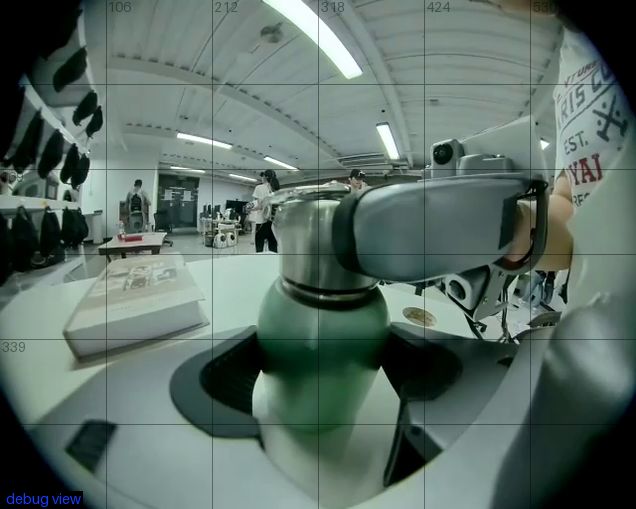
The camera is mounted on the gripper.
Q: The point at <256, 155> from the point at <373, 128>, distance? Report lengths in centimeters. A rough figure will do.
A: 328
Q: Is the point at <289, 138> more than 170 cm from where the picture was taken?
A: yes
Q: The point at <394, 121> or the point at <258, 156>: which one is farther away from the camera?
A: point at <258, 156>
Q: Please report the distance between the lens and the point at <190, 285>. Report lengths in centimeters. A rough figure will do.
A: 16
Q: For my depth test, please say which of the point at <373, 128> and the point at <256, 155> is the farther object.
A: point at <256, 155>
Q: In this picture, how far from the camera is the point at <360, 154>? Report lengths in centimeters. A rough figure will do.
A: 346
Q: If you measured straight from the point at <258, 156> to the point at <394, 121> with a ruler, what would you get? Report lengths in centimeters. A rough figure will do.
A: 370
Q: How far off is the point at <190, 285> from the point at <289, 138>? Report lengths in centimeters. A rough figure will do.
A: 400
